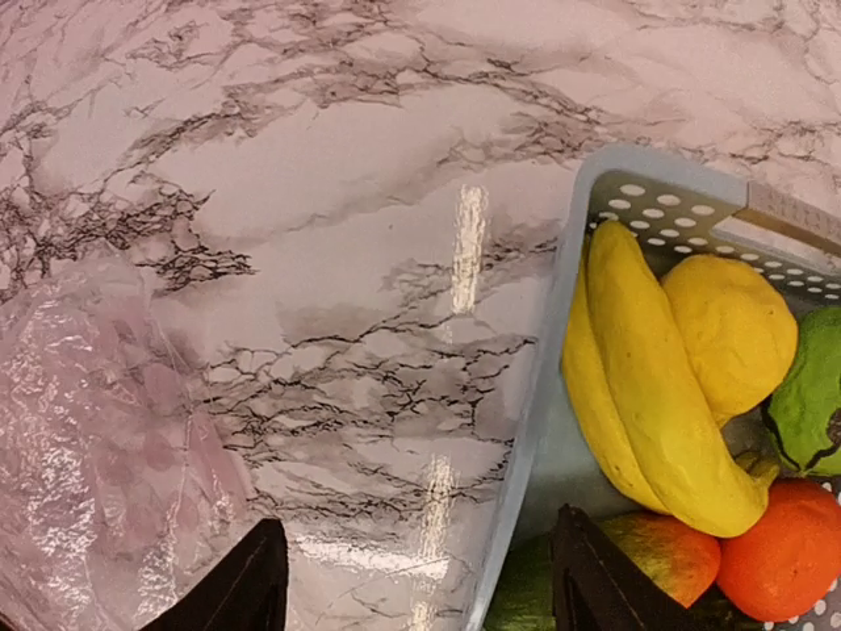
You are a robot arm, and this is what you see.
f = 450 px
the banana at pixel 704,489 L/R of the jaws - Right.
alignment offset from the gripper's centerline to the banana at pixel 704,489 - 11.0cm to the right; 3.3cm down.
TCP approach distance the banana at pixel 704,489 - 3.2cm.
